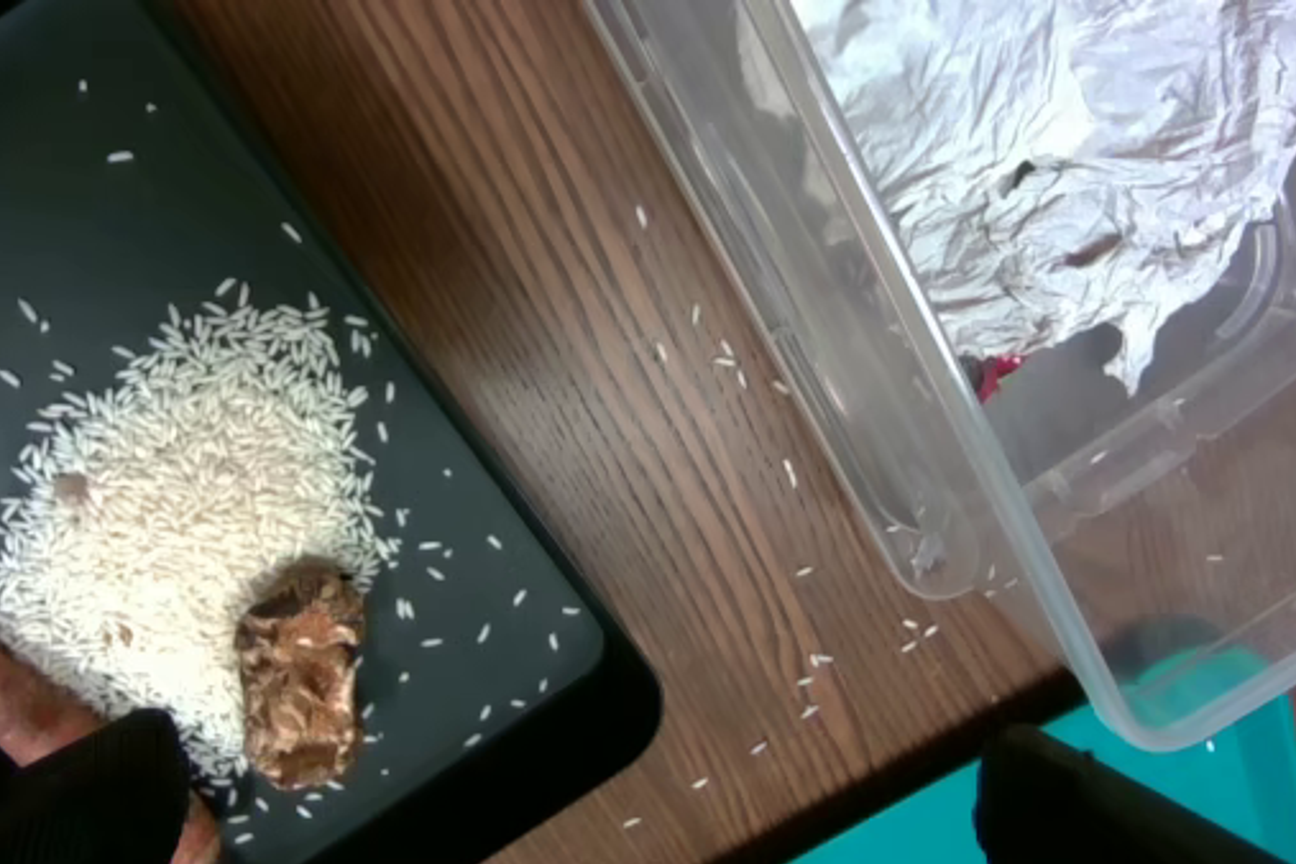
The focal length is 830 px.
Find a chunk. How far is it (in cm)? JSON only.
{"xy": [305, 671], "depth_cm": 25.0}
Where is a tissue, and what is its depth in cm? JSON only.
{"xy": [1044, 129], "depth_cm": 22.2}
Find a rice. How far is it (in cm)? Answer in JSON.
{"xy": [177, 515], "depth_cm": 24.4}
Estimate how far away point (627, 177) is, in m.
0.24
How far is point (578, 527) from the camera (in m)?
0.27
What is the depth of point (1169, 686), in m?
0.21
